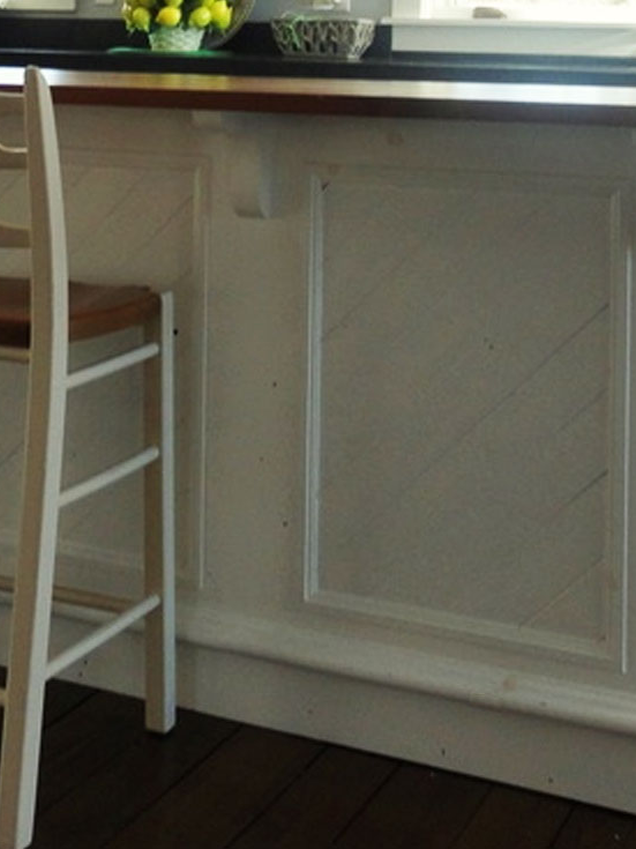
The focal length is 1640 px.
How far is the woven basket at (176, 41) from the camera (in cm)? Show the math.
Opposite edges: (147, 39), (203, 40)
Actual size ≈ 17.0 cm
Apparent size = √((203 - 147)² + (40 - 39)²) = 56 px
Distance = focal length · actual size / apparent size = 1640 · 17.0 / 56 = 497.9 cm
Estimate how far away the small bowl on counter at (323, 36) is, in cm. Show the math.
Opposite edges: (271, 32), (374, 37)
Actual size ≈ 30.7 cm
Apparent size = √((374 - 271)² + (37 - 32)²) = 103 px
Distance = focal length · actual size / apparent size = 1640 · 30.7 / 103 = 488.8 cm
